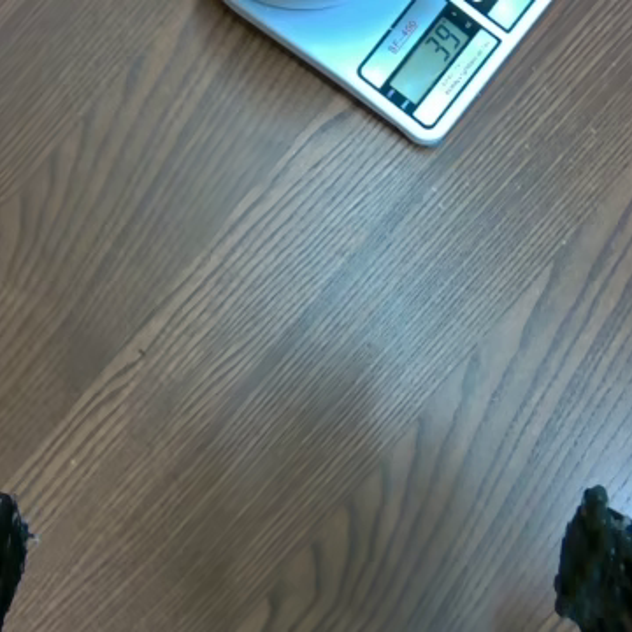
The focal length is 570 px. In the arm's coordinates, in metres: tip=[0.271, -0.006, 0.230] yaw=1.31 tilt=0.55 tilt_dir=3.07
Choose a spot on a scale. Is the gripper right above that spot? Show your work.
Scale: pixel (413, 53)
Spot straight below the gripper: (345, 411)
Gap right in the image ≈ 0.040 m
Gap up in the image ≈ 0.207 m
Image right, in the arm's axes = (cos(yaw), sin(yaw)) = (cos(1.31), sin(1.31)) = (0.258, 0.966)
Image up, in the arm's axes = (-sin(yaw), cos(yaw)) = (-0.966, 0.258)
Move = gap right × image right + gap up × image up = 0.040 × (0.258, 0.966) + 0.207 × (-0.966, 0.258) = (-0.190, 0.092) m
New position = tip + move = (0.271, -0.006) + (-0.190, 0.092) = (0.081, 0.086) m
Distance to move = √((-0.190)² + 0.092²) = 0.211 m
Lined up (within 0.02 m)? 0.211 ≥ 0.02, so no
